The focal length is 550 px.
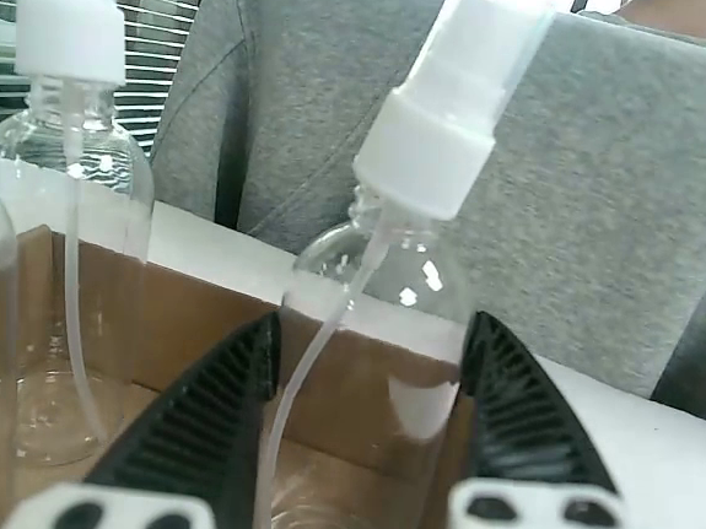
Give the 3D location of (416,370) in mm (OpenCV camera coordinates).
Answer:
(13, 22, 116)

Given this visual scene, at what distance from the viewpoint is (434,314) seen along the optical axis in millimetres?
115

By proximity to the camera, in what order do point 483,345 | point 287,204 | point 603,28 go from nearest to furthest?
point 483,345 < point 603,28 < point 287,204

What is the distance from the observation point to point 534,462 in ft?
0.280

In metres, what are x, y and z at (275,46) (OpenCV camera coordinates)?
(-0.049, -0.138, 0.349)

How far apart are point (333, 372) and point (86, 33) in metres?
0.092

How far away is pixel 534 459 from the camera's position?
0.281 feet

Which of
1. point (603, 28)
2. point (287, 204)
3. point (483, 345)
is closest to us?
point (483, 345)

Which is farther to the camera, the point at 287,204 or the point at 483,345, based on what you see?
the point at 287,204

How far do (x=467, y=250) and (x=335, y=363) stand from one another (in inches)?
7.68

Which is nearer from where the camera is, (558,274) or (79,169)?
(79,169)

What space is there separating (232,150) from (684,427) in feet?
1.090

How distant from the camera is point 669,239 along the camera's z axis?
0.260 m

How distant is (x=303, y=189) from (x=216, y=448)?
0.275 m

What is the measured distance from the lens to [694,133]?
9.78 inches

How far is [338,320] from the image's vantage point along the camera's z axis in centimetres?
11.4

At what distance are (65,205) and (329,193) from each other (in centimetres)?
22.2

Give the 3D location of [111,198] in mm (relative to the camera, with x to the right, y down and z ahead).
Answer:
(-61, -17, 140)

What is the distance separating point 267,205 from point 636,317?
23.3cm

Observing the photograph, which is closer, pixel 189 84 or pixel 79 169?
pixel 79 169

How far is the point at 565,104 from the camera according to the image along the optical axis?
26.4 centimetres

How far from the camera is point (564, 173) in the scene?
10.65 inches

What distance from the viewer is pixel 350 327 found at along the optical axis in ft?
0.373
